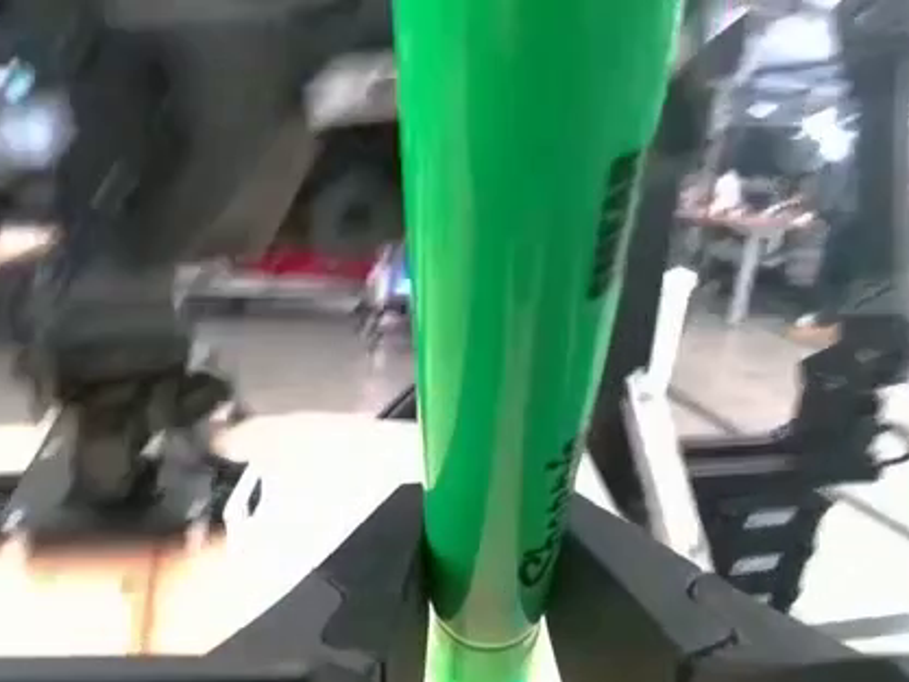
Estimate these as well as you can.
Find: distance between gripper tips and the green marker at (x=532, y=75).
3.0 inches.
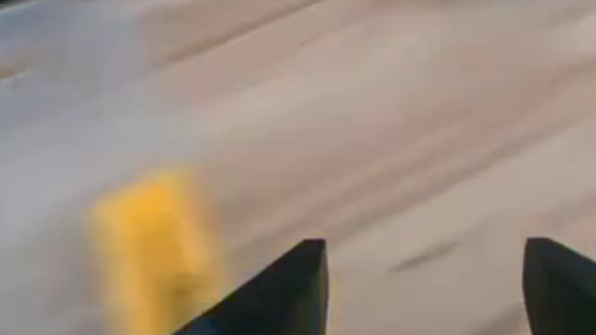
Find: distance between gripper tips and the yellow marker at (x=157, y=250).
6.2 inches.
